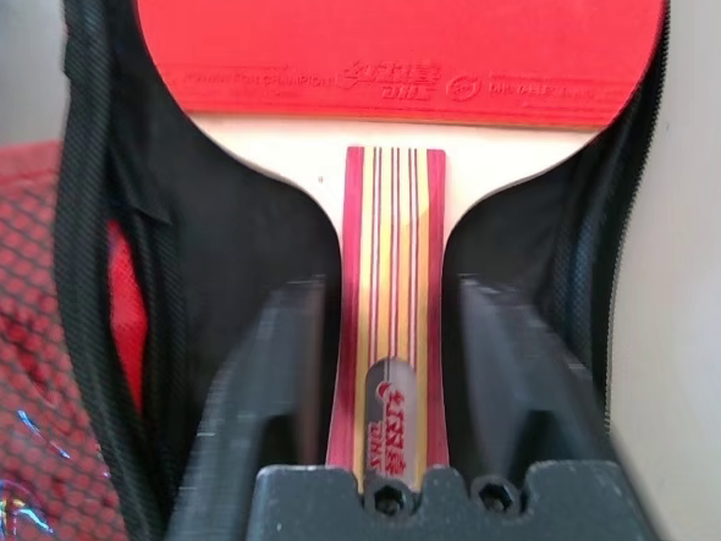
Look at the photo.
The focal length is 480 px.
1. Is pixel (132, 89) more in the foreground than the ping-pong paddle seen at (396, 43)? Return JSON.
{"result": false}
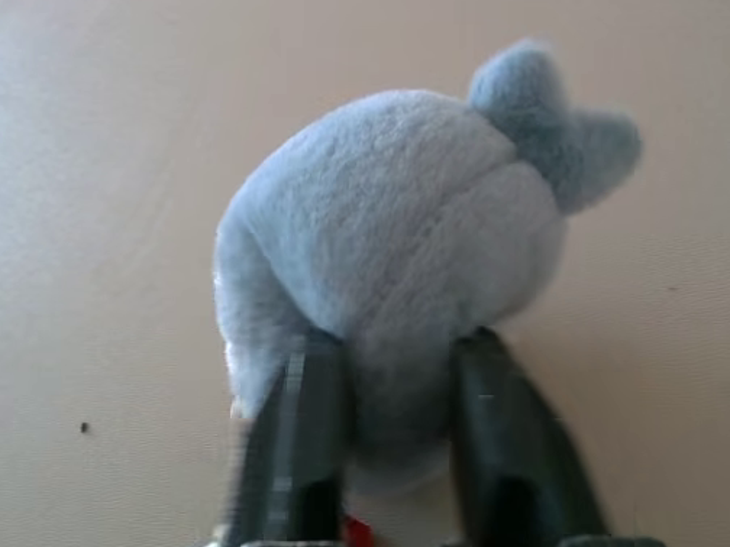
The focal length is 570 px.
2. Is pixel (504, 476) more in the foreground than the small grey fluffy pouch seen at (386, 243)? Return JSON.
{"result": true}
